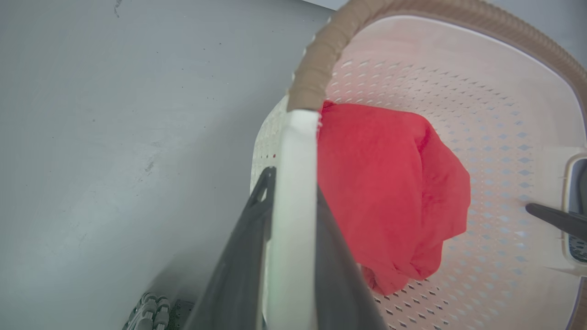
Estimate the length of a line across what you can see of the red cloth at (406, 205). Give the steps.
Actual size ~ 19.5 cm
Edges: (357, 105), (437, 269)
Size in the image = sqrt((437 - 357)**2 + (269 - 105)**2) = 182 px
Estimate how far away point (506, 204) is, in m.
0.251
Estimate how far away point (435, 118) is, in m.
0.256
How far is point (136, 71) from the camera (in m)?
0.236
